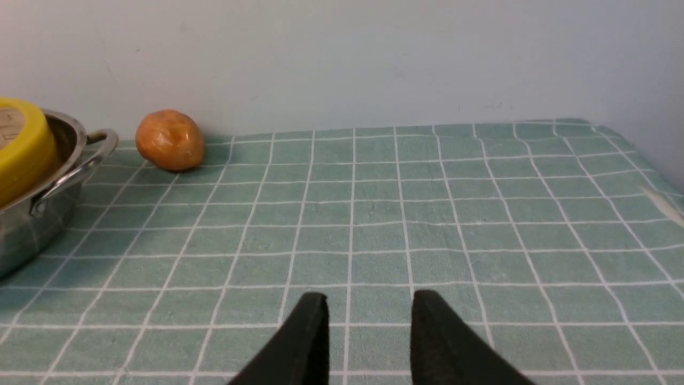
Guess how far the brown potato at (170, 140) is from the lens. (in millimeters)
Looks like 496 mm.

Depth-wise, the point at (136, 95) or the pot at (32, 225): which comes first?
Closer: the pot at (32, 225)

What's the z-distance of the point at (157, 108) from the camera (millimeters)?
Roughly 568 mm from the viewpoint.

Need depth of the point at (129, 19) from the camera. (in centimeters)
50.7 cm from the camera.

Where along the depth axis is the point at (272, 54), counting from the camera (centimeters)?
52.8 cm from the camera.

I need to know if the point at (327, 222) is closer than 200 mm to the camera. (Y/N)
N

